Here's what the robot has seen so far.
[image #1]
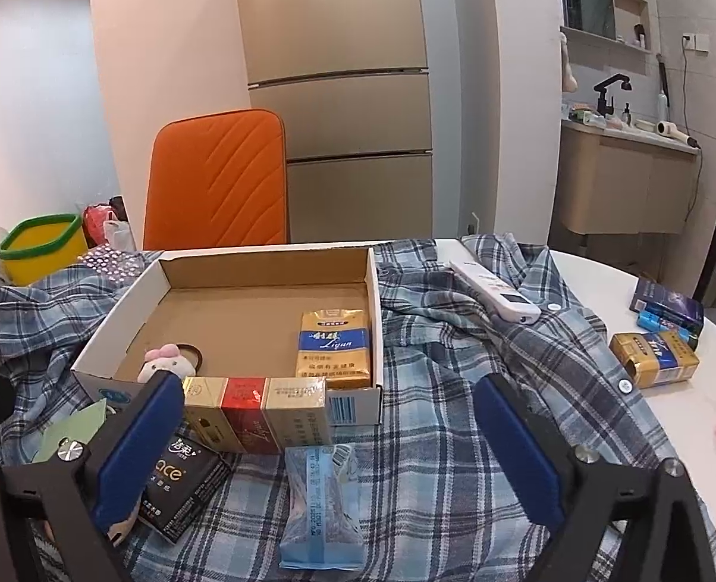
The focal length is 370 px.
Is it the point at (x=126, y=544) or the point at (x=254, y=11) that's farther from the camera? The point at (x=254, y=11).
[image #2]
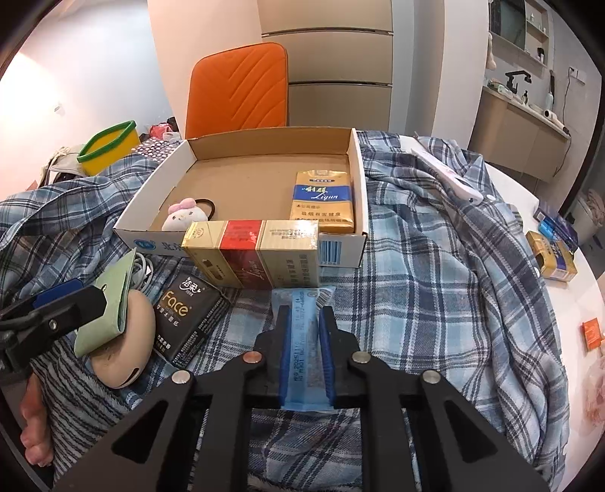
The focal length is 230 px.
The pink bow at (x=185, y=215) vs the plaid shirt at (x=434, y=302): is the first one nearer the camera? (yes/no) No.
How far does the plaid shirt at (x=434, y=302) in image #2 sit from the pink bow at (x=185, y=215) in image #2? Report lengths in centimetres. Roughly 22.8 centimetres.
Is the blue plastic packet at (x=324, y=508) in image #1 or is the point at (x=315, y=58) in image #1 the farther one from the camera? The point at (x=315, y=58) in image #1.
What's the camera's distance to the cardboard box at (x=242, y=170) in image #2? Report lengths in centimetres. Roughly 28.1 centimetres.
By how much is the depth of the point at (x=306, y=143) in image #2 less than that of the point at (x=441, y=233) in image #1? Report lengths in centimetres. 146.6 centimetres.
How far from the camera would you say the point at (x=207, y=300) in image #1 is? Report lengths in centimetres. Roughly 36.7 centimetres.
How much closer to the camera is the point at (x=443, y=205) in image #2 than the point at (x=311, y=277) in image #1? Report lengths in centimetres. 17.1 centimetres.
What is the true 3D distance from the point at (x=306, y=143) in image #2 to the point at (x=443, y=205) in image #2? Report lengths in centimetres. Roughly 18.5 centimetres.
